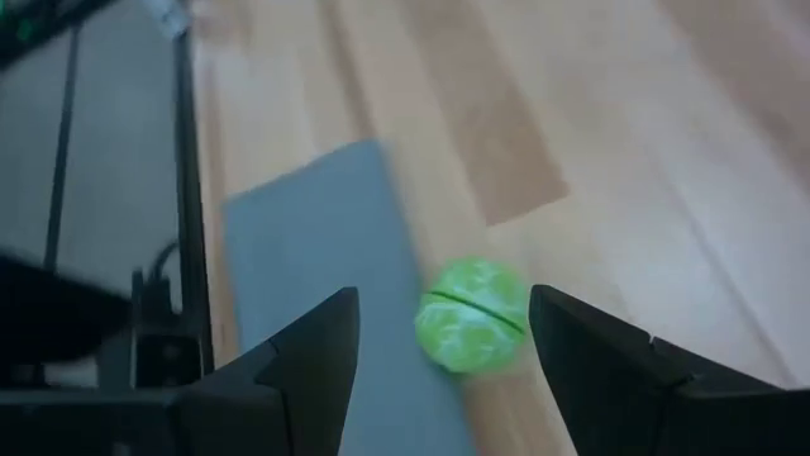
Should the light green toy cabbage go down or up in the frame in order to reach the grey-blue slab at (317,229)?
up
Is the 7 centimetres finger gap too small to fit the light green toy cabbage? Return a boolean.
False
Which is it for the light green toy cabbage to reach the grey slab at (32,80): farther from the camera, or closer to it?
farther
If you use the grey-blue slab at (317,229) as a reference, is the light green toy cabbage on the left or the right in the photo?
right
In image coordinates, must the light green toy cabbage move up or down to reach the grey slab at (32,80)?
up
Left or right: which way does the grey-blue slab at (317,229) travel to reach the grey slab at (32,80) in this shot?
left
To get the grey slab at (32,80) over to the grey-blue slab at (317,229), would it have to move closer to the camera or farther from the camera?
closer
